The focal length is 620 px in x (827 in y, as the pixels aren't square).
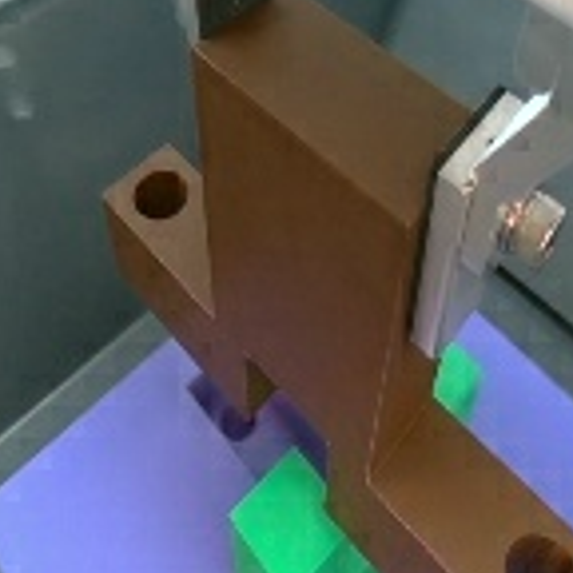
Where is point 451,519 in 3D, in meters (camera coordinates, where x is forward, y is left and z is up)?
(0.152, -0.041, -0.044)

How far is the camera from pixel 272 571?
19.1 cm

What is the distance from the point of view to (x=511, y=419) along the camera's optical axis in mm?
283

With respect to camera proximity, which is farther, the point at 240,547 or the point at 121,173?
the point at 121,173

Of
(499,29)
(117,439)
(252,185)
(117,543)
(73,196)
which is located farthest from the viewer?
(499,29)

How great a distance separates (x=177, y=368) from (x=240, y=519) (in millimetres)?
109

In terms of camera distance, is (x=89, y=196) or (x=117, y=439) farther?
(x=89, y=196)

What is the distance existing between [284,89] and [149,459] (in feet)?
0.589

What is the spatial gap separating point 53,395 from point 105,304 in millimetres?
49

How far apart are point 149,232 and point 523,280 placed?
0.891 ft

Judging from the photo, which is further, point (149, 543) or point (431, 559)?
point (149, 543)

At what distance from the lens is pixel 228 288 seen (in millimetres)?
166

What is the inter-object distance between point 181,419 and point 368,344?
17.0cm

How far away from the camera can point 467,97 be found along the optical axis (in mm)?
418

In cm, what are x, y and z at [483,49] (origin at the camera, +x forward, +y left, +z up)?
(41.2, -12.9, 11.6)

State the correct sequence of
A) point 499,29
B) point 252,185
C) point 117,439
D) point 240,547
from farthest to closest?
point 499,29, point 117,439, point 240,547, point 252,185

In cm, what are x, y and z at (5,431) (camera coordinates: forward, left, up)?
(34.0, 15.5, -6.0)

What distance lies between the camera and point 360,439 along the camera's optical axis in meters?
0.149

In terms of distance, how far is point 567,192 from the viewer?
37.9 cm

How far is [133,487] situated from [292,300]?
0.497 ft

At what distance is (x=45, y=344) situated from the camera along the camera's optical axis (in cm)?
34.7

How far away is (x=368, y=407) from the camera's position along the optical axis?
14.1 cm

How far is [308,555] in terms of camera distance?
19.4cm
